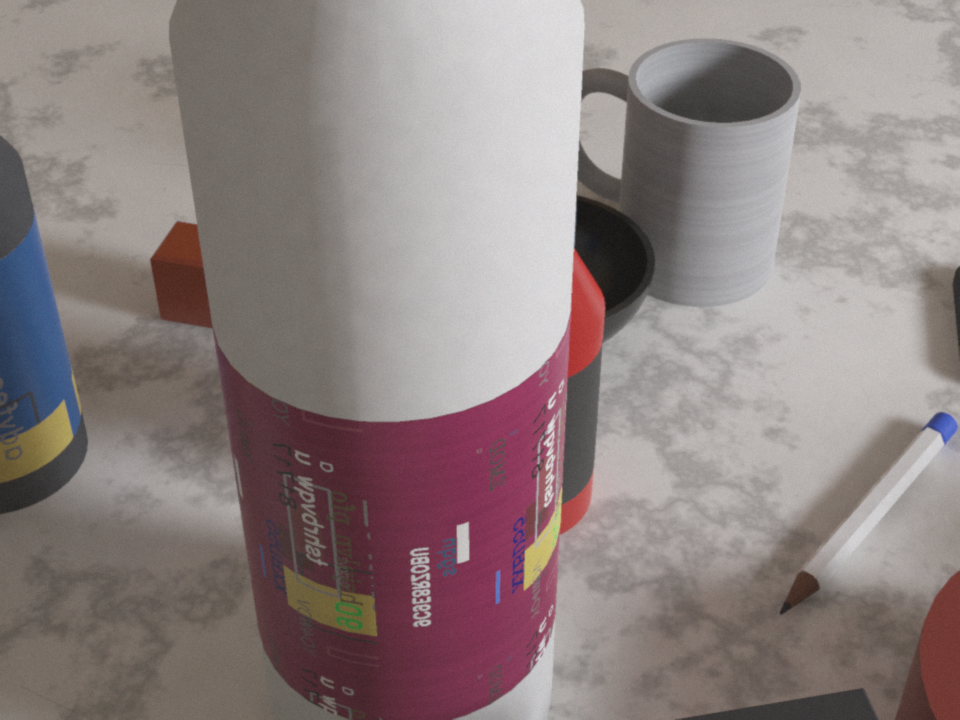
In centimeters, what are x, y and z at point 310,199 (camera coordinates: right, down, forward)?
(-3.4, -3.2, 30.3)

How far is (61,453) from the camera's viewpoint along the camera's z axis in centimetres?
53.3

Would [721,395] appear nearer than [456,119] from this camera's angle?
No

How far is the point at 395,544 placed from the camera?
0.37 metres

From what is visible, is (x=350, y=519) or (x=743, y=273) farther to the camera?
(x=743, y=273)

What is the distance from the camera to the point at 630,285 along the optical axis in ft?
1.97

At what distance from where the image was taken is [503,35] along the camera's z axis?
295 millimetres

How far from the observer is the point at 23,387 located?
1.653 ft

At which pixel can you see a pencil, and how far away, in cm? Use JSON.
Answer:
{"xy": [870, 509], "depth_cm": 51.9}

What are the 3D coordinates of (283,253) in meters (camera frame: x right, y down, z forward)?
(-0.041, -0.022, 0.315)

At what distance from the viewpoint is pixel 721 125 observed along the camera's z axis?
56.1cm

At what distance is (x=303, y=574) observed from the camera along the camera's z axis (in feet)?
1.26

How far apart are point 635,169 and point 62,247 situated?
246 mm

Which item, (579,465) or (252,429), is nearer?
(252,429)

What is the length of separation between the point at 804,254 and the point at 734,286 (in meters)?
0.05

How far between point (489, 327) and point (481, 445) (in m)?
0.04

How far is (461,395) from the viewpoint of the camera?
34.0 cm

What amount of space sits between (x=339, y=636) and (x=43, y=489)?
0.601 feet
